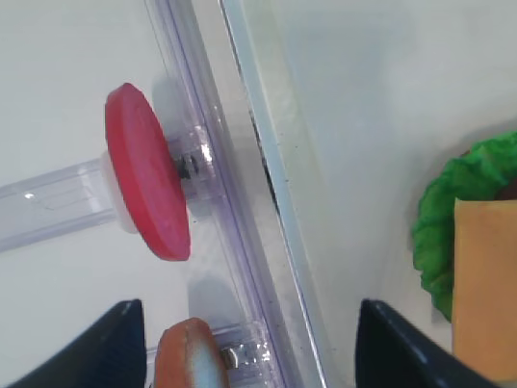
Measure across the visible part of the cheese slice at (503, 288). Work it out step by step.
True span ≈ 8.7 cm
Endpoints: (503, 201), (503, 380)
Span in the image = 380 − 201 = 179 px
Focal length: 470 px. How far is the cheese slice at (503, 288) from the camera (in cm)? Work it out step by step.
Distance from the camera = focal length × true span / span in the image = 470 × 8.7 / 179 = 22.8 cm
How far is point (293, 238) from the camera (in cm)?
26.3
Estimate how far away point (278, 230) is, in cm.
26.3
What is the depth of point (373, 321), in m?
0.105
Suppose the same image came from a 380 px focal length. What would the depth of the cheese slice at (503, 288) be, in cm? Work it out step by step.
Distance from the camera = focal length × true span / span in the image = 380 × 8.7 / 179 = 18.5 cm
